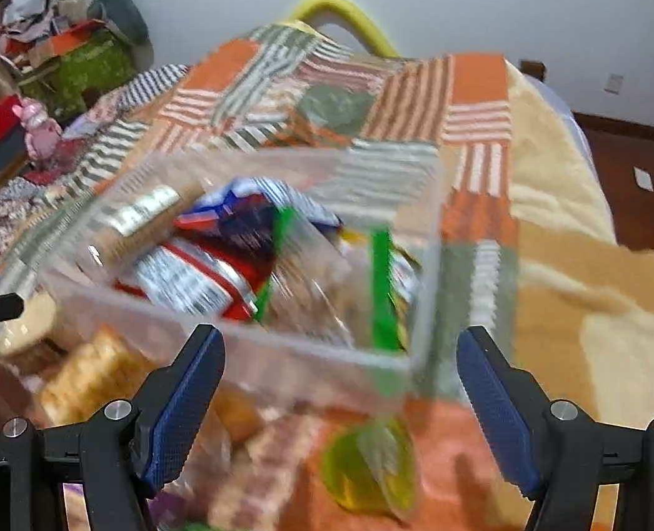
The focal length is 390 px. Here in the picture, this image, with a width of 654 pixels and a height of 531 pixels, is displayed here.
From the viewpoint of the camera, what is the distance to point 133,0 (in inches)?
52.02

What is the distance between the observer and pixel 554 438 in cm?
6.5

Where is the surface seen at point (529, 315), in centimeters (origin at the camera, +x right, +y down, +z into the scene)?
(12.8, 3.4, 22.1)

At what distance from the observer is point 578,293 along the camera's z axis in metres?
0.22

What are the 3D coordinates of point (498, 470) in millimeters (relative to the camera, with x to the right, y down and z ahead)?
(87, 109, 167)

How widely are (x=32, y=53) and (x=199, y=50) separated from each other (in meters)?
0.80

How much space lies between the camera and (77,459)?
62 millimetres

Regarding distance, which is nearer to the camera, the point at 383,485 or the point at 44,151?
the point at 383,485

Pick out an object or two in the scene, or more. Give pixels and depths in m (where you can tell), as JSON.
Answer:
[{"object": "clear plastic bin", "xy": [249, 347]}, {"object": "yellow-green packet", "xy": [367, 466]}, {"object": "patchwork quilt", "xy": [474, 122], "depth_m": 0.511}]

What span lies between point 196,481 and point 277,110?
1.688 feet

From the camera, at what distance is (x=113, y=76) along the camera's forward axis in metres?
1.43

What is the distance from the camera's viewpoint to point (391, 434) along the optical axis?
0.16 metres

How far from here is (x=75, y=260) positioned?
237mm

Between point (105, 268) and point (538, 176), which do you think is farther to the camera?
point (538, 176)

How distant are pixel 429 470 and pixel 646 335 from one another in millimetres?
177

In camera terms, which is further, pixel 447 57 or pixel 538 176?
pixel 447 57

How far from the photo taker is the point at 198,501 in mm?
171

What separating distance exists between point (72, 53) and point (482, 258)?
172.4 cm
